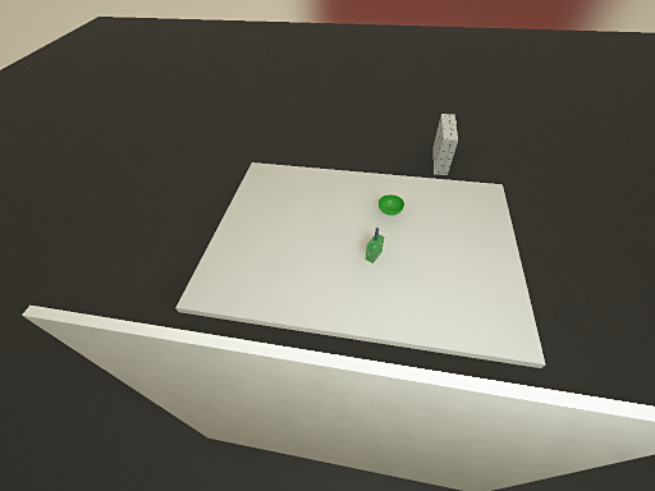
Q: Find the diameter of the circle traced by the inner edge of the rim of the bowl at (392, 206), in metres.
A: 0.09 metres.
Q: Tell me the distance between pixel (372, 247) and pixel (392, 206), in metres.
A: 0.29 metres.
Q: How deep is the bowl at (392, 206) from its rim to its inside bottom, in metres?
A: 0.04 metres.
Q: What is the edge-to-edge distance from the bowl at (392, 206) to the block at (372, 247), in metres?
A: 0.15 metres.
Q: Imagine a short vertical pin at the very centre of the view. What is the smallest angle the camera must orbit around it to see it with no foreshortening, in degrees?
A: 50 deg.
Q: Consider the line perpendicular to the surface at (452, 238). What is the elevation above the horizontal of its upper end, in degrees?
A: 90 deg.
